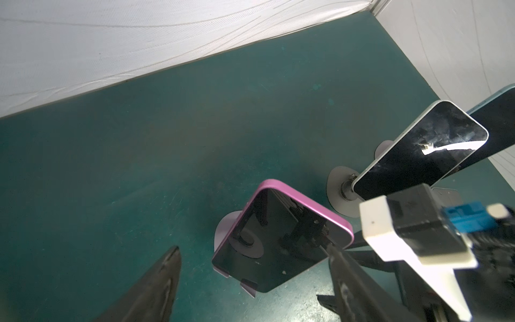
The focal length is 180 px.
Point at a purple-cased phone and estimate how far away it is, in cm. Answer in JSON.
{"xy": [283, 230], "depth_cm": 13.0}
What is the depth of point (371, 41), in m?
0.46
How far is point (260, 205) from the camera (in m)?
0.12
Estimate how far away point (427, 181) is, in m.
0.23
